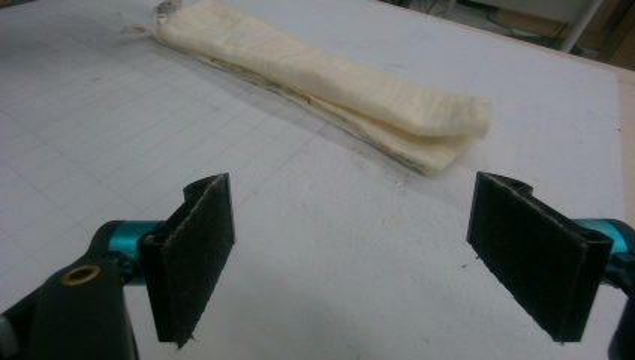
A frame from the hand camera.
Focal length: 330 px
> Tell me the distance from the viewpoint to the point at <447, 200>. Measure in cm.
About 20 centimeters.
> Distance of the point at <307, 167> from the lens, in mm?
I'd estimate 213 millimeters.
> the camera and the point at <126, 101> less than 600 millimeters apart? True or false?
true
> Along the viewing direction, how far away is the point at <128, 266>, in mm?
Its depth is about 70 millimeters.
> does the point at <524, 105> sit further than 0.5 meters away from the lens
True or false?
false
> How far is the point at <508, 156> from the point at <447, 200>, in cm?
Approximately 7 centimeters.
